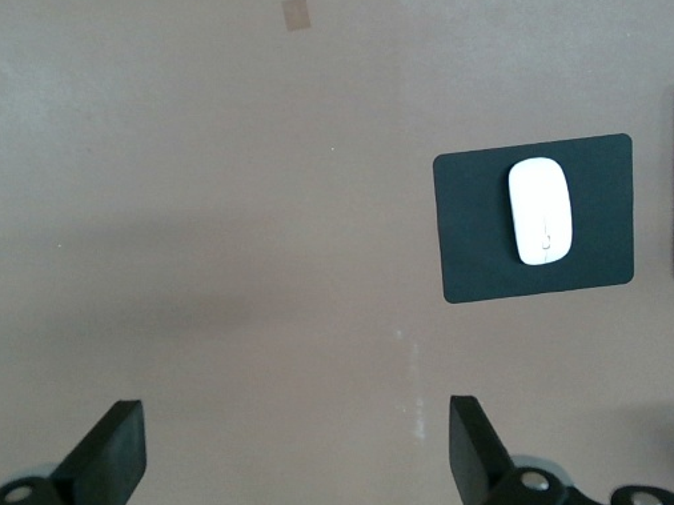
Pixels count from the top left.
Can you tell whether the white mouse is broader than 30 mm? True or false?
true
